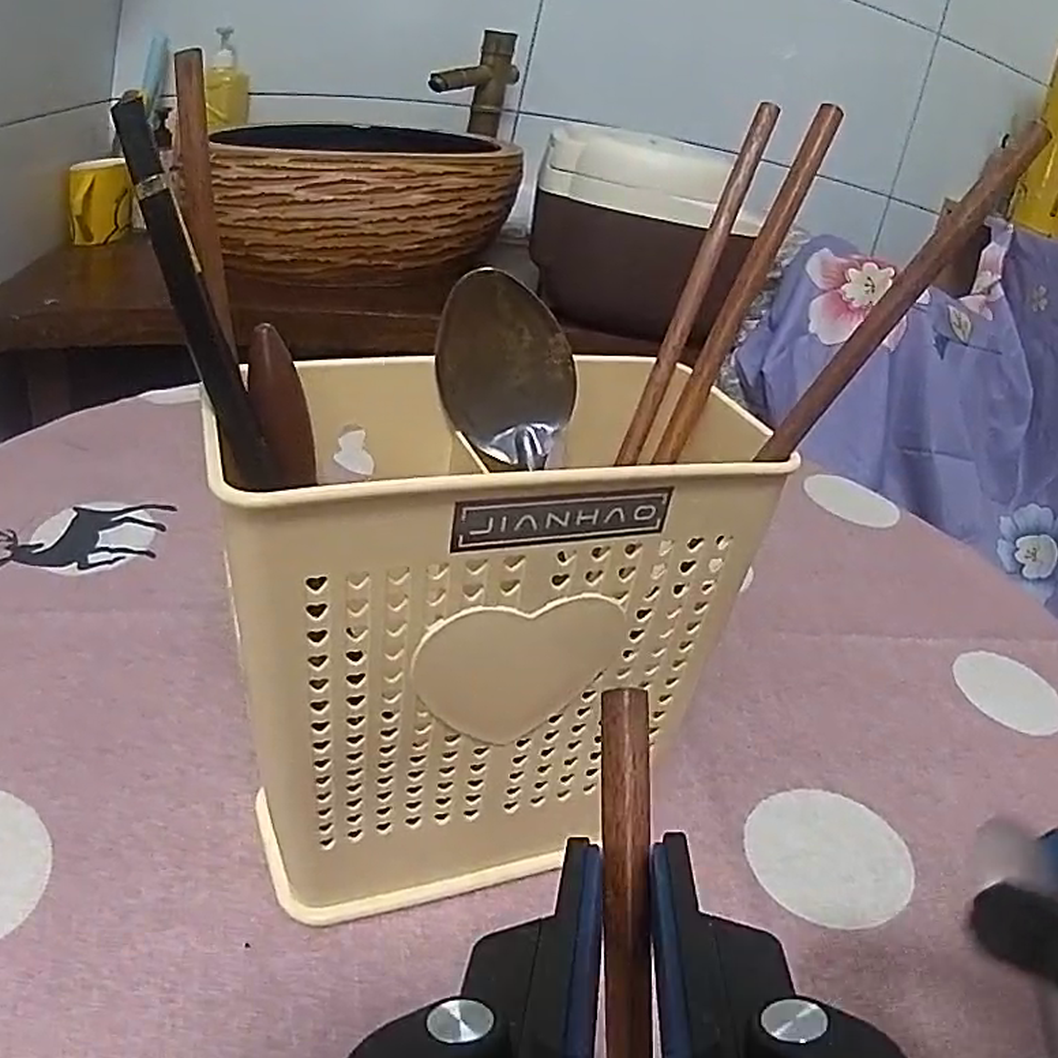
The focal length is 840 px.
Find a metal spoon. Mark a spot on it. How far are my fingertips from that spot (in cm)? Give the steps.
Where the fingertips would meet: at (625, 864), depth ≈ 13.1 cm
Metal spoon: at (510, 375), depth ≈ 21.4 cm
Forward = object depth - fingertip depth = 21.4 - 13.1 = 8.3 cm
Right of the fingertips ≈ -3.1 cm
Down from the fingertips ≈ -10.7 cm
Distance = √(forward² + right² + down²) = √(8.3² + (-3.1)² + (-10.7)²) = 13.9 cm
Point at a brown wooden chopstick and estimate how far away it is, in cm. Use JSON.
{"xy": [629, 1043], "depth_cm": 11.0}
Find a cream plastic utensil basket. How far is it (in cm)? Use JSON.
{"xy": [490, 675], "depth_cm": 20.2}
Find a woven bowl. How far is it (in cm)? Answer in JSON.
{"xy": [367, 198], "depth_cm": 65.4}
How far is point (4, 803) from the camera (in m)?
0.23
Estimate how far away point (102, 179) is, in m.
0.74
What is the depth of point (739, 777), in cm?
33.1
